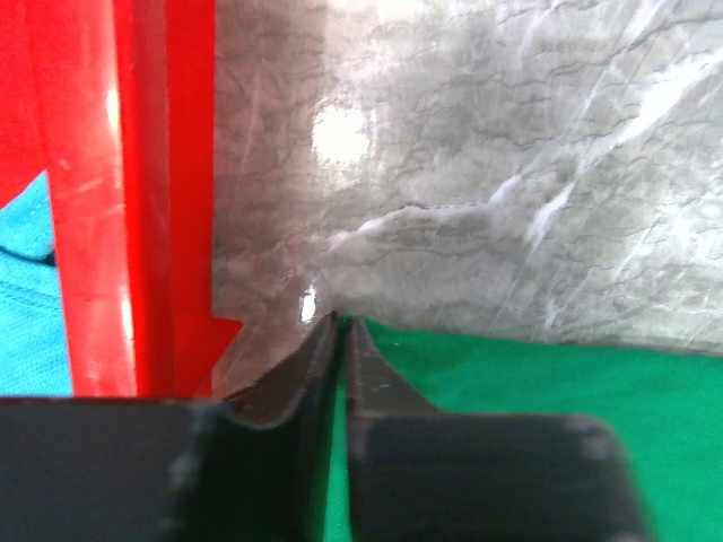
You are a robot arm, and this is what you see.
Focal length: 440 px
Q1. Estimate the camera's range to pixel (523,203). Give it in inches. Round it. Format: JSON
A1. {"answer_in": 5}

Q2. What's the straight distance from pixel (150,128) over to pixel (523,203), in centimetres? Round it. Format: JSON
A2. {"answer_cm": 11}

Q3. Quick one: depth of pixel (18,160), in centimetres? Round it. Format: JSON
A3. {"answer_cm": 14}

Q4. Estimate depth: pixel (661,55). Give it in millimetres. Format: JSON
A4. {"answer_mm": 121}

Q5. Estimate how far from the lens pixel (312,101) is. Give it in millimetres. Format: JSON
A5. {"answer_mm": 132}

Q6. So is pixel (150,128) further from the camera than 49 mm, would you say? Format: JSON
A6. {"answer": true}

